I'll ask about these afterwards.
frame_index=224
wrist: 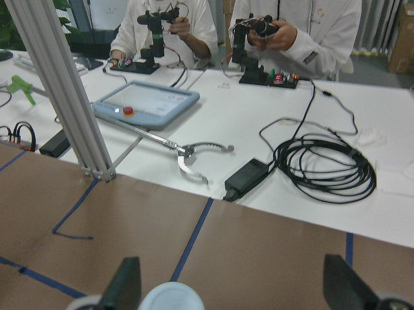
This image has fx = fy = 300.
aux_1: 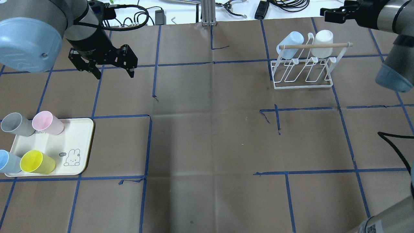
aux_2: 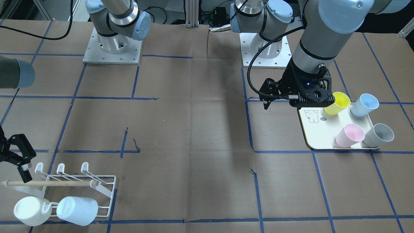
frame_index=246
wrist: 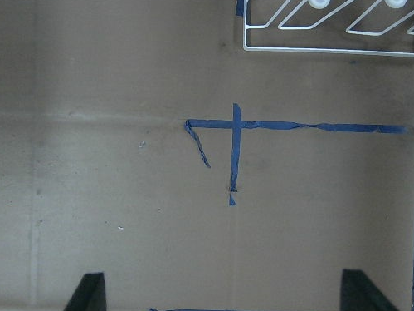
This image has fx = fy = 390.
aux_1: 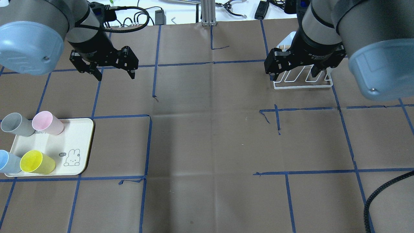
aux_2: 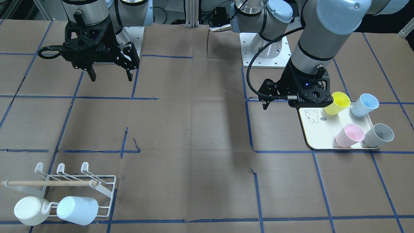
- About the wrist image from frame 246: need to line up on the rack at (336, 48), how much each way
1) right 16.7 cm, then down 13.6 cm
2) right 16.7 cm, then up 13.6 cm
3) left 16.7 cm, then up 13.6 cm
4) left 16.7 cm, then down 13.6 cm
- 2)
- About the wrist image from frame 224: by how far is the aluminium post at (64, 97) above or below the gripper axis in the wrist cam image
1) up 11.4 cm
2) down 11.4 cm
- 1)
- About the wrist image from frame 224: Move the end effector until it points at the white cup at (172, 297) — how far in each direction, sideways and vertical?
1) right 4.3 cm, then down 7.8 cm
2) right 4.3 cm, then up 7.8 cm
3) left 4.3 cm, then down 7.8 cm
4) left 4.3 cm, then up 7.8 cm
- 3)
